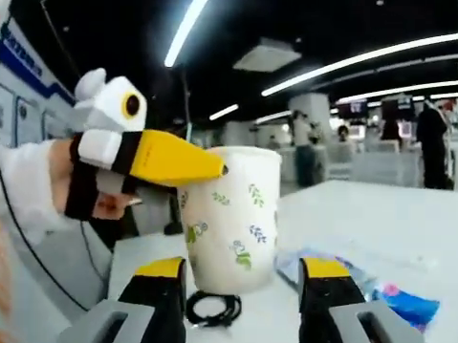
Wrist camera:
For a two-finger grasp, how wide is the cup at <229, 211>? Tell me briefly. 6 centimeters or so.
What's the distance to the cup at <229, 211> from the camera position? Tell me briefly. Looks like 10 centimeters.
